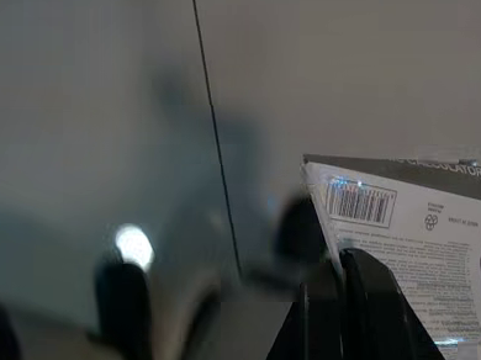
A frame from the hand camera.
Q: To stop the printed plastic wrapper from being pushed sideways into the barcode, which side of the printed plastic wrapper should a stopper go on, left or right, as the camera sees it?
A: Left
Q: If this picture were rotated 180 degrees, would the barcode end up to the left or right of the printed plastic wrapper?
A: Right
